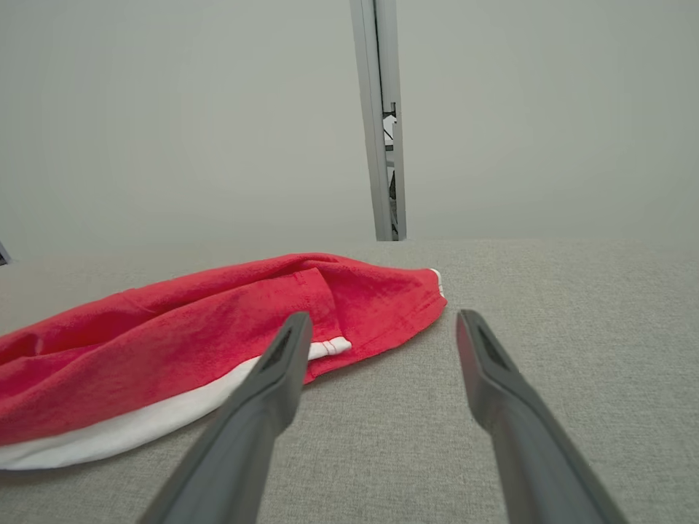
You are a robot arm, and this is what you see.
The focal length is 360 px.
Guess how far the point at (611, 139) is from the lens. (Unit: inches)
22.2 inches, roughly.
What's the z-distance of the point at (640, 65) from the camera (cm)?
The camera is 50.4 centimeters from the point at (640, 65).
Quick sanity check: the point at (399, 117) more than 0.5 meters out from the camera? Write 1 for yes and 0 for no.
1
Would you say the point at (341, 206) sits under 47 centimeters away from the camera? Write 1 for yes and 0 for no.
0
